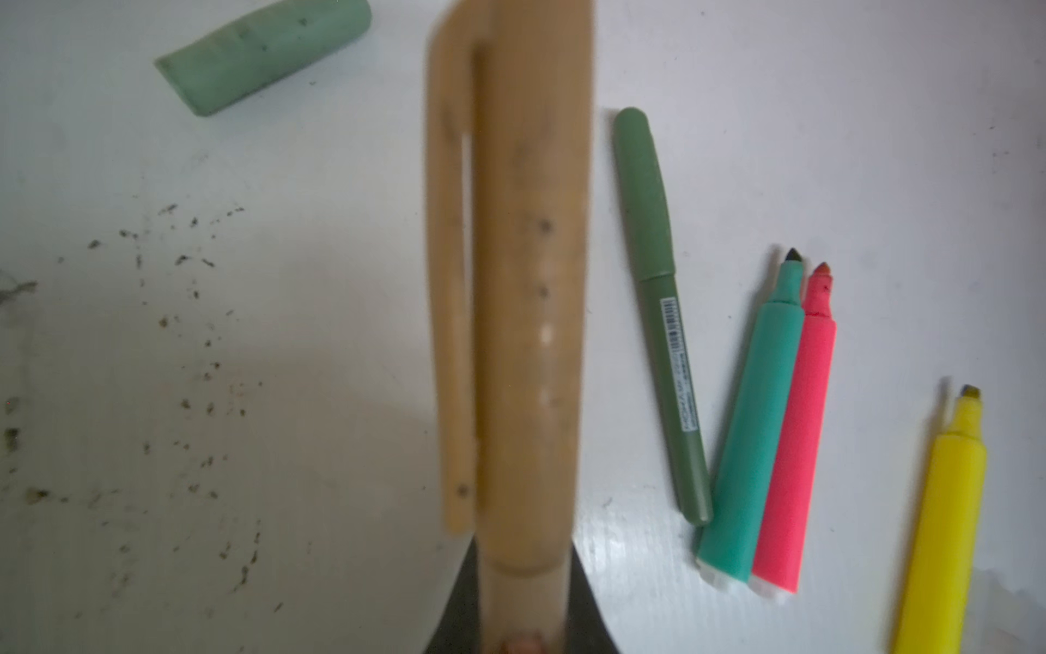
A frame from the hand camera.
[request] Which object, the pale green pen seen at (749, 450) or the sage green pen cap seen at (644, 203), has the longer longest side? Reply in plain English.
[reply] The pale green pen, in real size.
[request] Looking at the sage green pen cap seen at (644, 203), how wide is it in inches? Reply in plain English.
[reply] Somewhere near 0.6 inches.
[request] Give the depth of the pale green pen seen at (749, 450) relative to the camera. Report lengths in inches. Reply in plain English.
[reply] Estimated at 5.1 inches.
